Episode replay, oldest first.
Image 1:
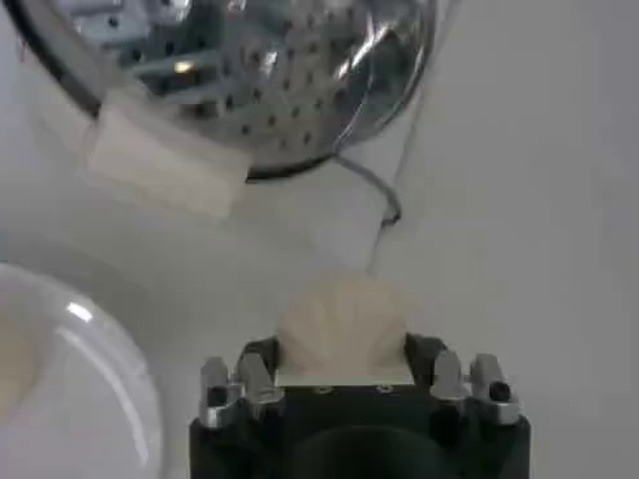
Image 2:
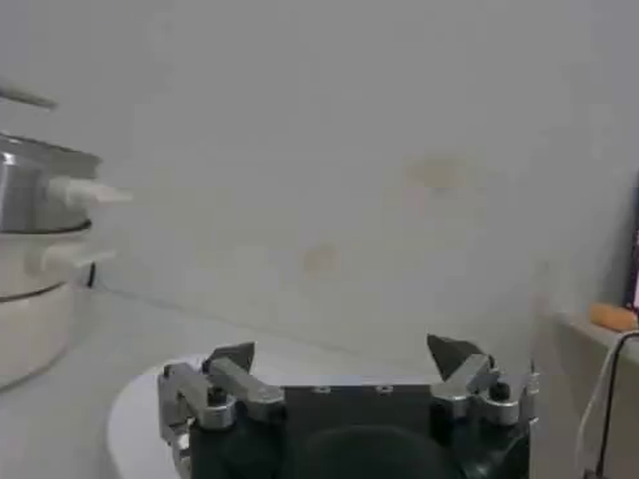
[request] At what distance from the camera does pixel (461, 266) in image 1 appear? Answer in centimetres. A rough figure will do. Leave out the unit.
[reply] 60
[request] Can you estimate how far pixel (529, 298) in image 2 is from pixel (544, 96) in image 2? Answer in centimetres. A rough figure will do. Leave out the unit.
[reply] 31
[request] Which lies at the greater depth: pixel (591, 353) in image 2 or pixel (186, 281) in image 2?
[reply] pixel (186, 281) in image 2
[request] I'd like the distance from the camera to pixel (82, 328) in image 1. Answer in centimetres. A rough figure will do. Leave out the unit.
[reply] 35
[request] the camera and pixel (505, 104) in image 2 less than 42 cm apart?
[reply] no
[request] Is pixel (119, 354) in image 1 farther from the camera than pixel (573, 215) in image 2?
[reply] no
